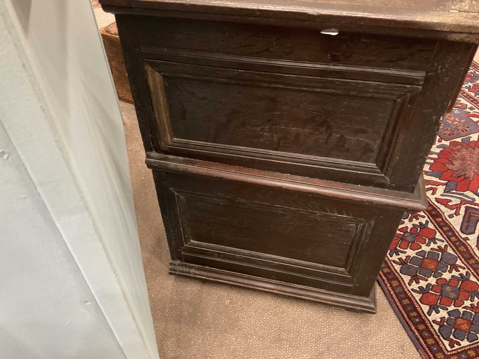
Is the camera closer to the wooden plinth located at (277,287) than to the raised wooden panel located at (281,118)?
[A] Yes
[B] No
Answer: [B] No
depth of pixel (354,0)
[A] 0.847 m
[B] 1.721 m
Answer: [A] 0.847 m
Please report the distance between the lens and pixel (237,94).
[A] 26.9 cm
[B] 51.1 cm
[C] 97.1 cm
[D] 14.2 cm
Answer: [C] 97.1 cm
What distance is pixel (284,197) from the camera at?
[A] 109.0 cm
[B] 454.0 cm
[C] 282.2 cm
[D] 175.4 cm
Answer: [A] 109.0 cm
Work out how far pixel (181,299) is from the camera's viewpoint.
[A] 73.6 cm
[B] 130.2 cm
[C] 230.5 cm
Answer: [B] 130.2 cm
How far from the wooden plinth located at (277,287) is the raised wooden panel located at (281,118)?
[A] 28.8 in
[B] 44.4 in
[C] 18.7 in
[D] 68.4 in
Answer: [C] 18.7 in
